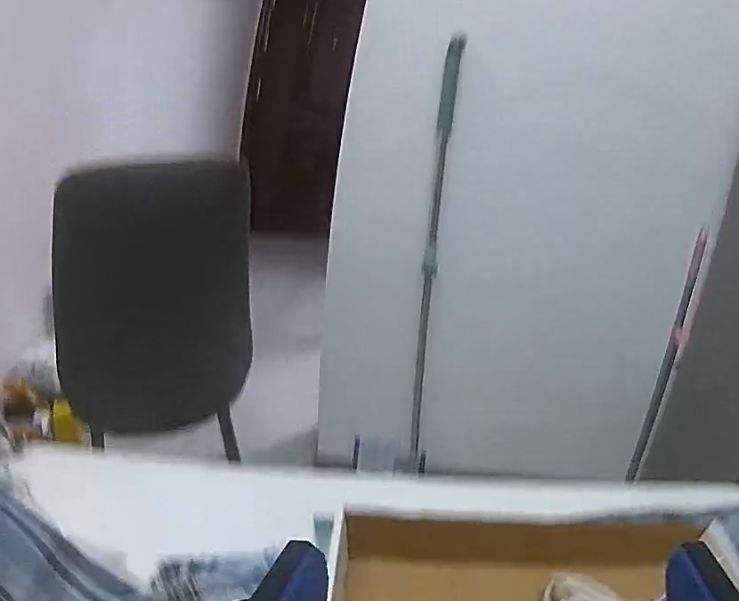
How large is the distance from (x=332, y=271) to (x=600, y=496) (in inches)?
41.20

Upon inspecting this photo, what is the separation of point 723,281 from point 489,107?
701 mm

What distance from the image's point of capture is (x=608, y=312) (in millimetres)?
1303

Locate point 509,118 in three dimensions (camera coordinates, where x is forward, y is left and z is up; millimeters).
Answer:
(1203, -304, 433)

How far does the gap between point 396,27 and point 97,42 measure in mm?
1561

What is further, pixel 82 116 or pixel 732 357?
pixel 82 116

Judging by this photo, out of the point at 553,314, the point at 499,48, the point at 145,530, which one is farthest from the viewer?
the point at 553,314

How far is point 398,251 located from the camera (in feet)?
4.372

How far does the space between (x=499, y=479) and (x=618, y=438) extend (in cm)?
37.0

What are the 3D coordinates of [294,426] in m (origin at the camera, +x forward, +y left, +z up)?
(1.871, 0.271, -0.429)

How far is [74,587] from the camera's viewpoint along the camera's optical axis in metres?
0.198

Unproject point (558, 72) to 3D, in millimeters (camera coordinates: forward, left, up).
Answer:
(1152, -406, 551)

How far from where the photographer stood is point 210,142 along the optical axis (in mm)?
3464

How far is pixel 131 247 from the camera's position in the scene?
2.816 feet

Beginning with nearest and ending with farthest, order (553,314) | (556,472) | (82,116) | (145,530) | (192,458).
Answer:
1. (145,530)
2. (553,314)
3. (556,472)
4. (192,458)
5. (82,116)

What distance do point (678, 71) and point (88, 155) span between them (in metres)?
2.223

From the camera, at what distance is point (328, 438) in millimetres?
1527

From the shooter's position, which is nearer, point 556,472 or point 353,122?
point 353,122

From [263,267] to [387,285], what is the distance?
231.3 centimetres

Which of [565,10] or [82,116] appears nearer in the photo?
[565,10]

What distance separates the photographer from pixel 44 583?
0.604 ft

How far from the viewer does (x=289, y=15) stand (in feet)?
11.946

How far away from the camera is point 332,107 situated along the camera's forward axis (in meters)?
3.773
